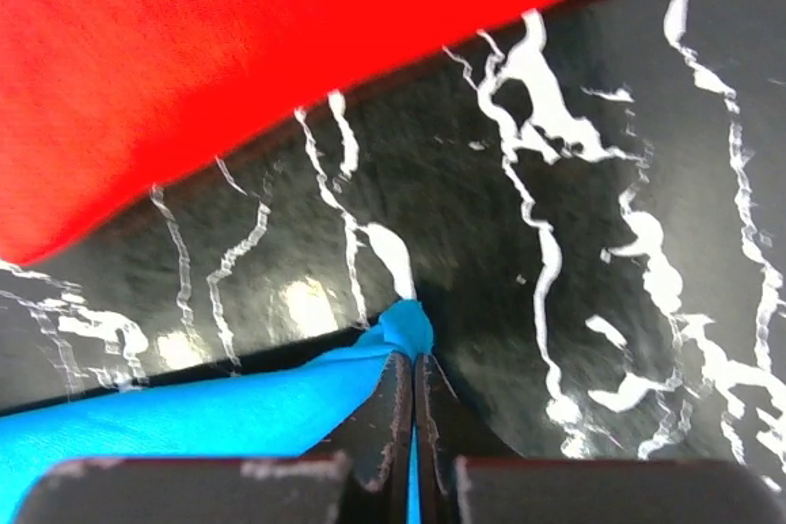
the blue cloth at pixel (276, 413) L/R: left
